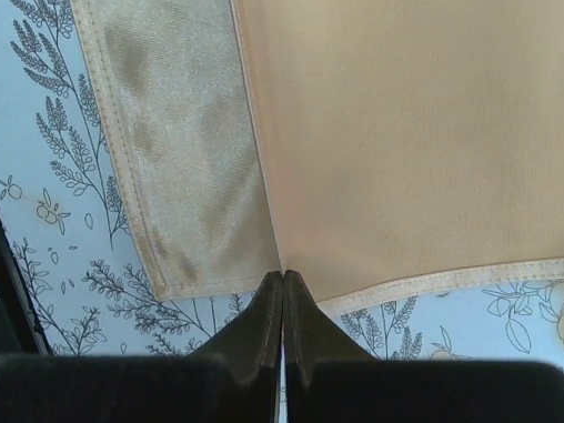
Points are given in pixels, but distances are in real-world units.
point (394, 228)–point (106, 165) distance	117 mm
distance between point (376, 78) and point (457, 189)	53 mm
distance from camera to point (106, 165)	172 mm
measured distance point (198, 239) to point (499, 329)	139 mm
camera-to-point (394, 228) distance	174 mm
point (457, 189) depth (from camera)	168 mm
